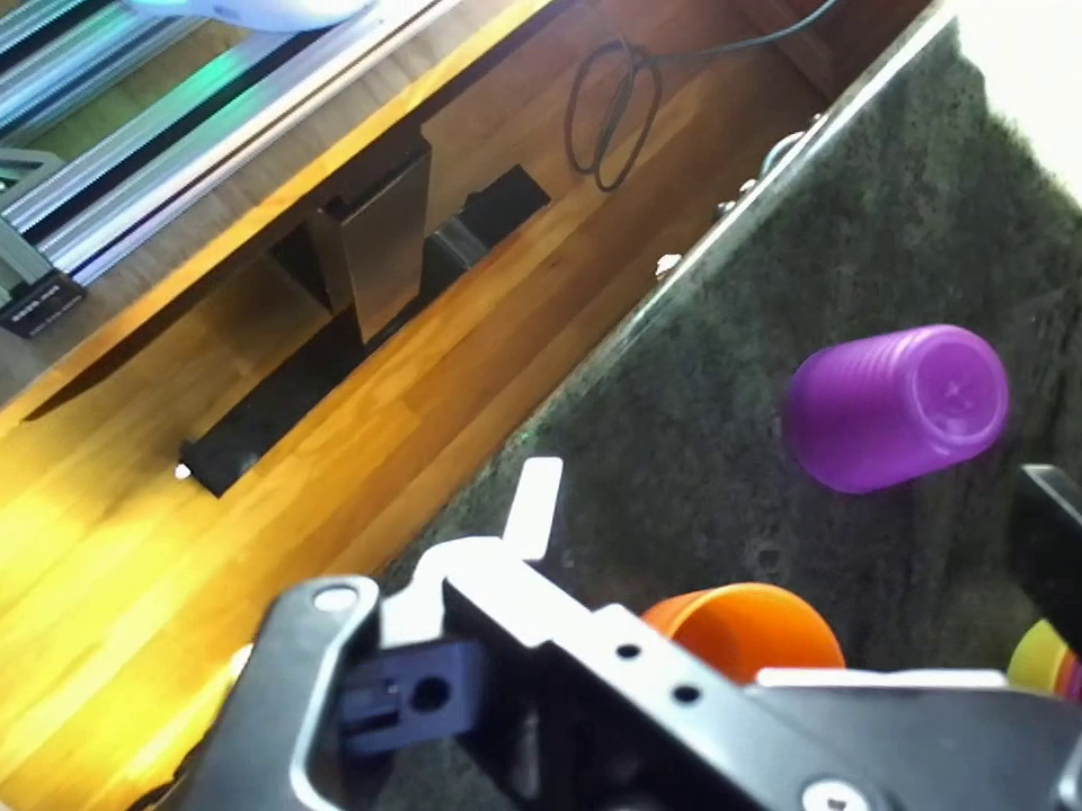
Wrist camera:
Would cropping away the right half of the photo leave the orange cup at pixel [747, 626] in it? No.
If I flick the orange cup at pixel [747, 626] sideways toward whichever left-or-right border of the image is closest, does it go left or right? Right.
